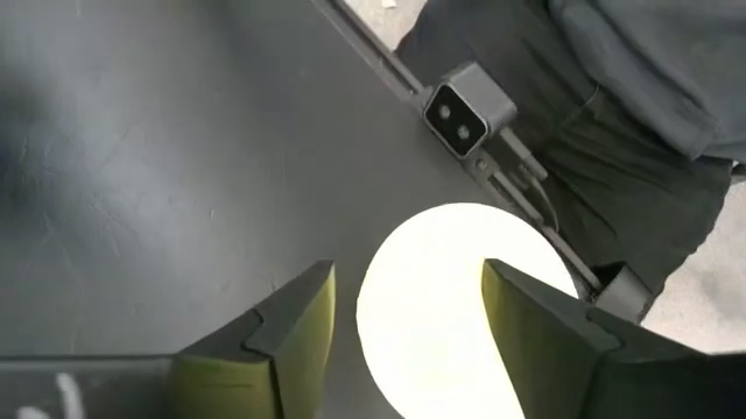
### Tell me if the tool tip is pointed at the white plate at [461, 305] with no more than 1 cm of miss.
No.

